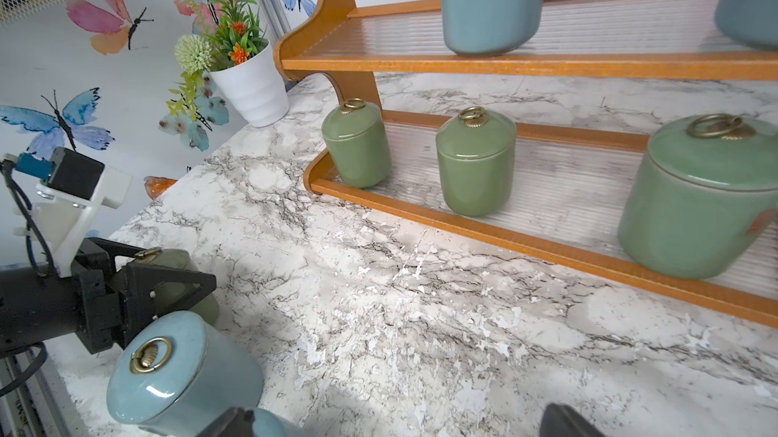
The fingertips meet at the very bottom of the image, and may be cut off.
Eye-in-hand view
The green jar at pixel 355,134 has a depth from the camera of 34.6 centimeters.
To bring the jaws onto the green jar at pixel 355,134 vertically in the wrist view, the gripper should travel 4.2 centimeters up.
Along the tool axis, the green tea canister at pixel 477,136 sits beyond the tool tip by 22.8 centimeters.
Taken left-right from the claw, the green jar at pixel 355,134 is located 4.6 centimeters left.
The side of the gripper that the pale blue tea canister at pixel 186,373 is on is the left.
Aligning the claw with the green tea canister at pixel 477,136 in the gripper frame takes 7.2 centimeters right and 5.0 centimeters up.
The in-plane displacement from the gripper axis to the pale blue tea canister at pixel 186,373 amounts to 15.0 centimeters left and 8.3 centimeters down.
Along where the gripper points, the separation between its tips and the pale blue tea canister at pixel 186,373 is 9.6 centimeters.
